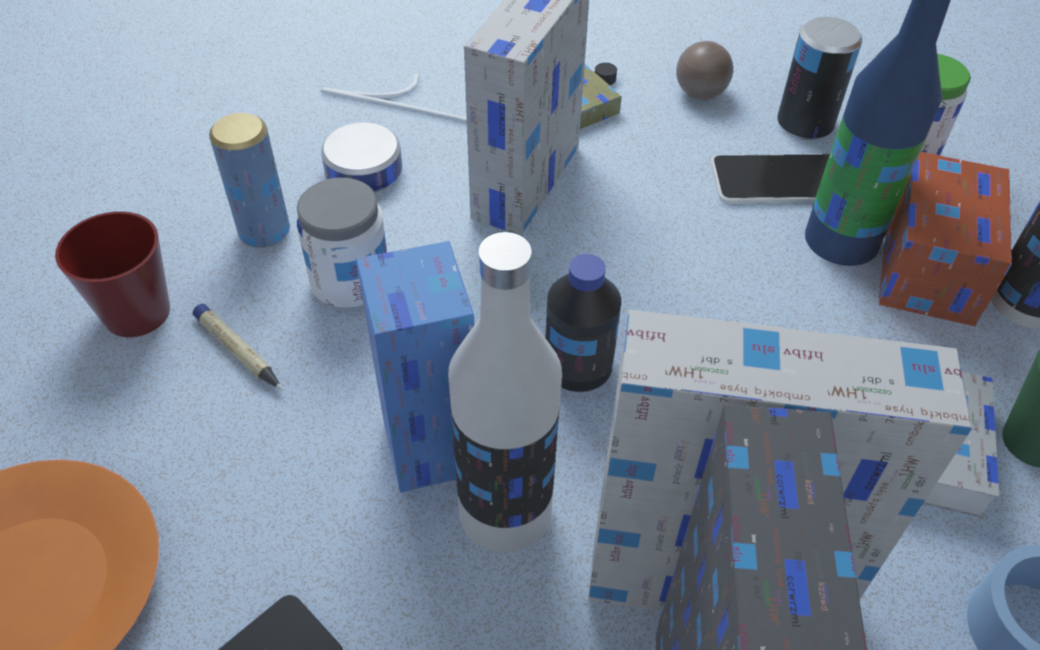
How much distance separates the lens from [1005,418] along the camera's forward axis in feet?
2.797

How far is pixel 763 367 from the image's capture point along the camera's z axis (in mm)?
534

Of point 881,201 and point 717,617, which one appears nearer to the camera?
point 717,617

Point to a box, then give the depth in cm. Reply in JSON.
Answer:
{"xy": [416, 353], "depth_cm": 66.6}

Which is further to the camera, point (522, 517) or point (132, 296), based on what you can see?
point (132, 296)

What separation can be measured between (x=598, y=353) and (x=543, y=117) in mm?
253

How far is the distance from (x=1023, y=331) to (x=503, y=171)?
0.520 meters

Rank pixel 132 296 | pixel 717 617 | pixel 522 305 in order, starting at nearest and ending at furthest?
pixel 717 617
pixel 522 305
pixel 132 296

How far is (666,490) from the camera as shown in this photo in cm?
60.1

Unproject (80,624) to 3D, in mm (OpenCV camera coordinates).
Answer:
(-328, 223, 717)

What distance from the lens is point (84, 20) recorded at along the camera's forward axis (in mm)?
1238

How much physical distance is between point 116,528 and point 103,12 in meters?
0.781

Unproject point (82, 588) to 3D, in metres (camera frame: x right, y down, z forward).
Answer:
(-0.334, 0.201, 0.735)

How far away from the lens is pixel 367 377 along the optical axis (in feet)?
2.866

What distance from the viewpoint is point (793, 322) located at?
3.025ft

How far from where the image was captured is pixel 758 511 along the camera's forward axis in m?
0.454

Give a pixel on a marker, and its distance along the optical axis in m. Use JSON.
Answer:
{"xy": [236, 344], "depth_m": 0.877}

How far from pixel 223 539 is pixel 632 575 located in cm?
32.7

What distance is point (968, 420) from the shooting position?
51.2 cm
